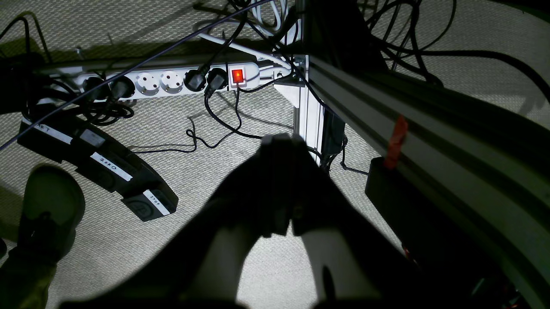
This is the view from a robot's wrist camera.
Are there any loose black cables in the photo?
Yes, several.
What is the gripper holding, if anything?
Nothing that can be seen.
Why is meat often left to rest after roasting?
Resting helps the meat keep more of its juices when it is cut.
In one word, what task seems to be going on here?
Unclear
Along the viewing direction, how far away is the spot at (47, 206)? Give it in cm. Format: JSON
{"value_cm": 56.7}
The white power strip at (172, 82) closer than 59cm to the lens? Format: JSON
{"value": true}
